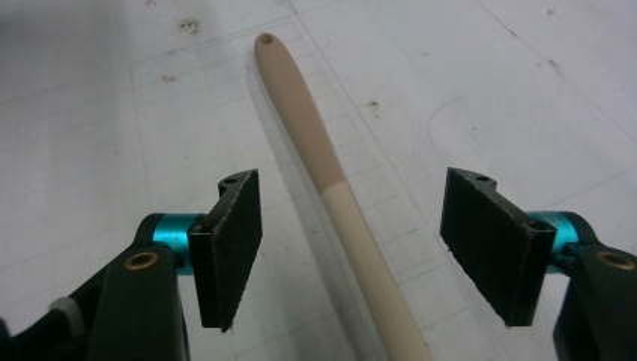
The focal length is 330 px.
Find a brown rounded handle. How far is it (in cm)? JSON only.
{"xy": [401, 336], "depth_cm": 12.4}
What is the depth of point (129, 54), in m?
0.233
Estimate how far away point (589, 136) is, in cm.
17.6
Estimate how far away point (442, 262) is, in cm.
14.7
